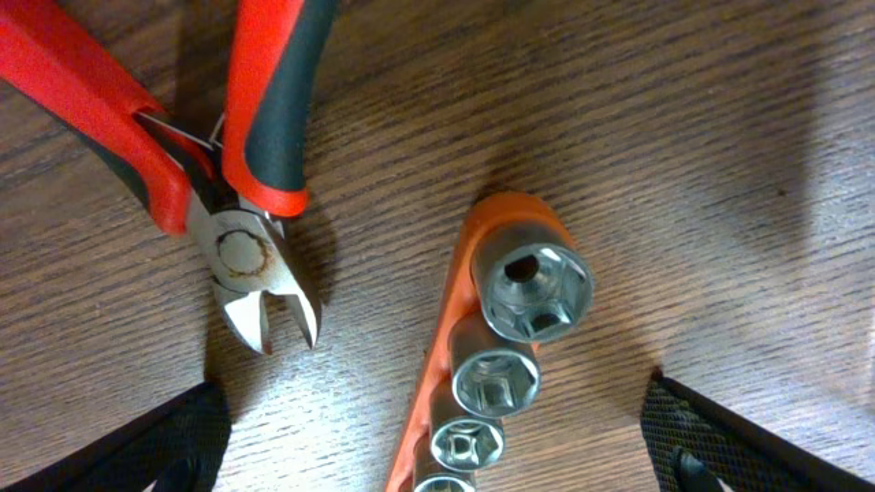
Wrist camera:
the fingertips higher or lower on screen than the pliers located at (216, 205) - lower
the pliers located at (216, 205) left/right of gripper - left
